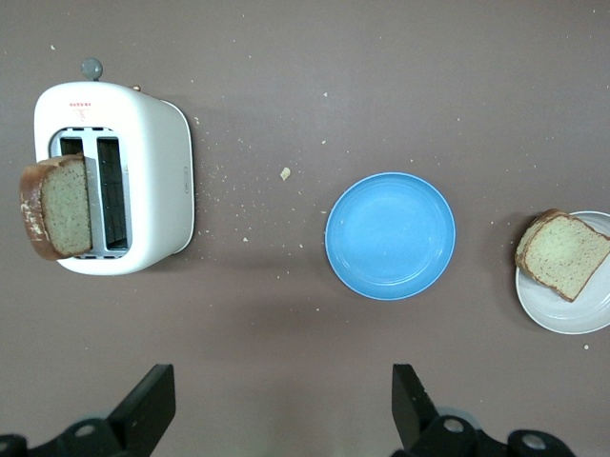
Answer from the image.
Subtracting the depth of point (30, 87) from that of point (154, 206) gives -0.12 metres.
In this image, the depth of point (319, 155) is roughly 0.56 metres.
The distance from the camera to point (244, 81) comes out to 0.55 metres.
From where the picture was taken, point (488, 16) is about 0.53 metres away.
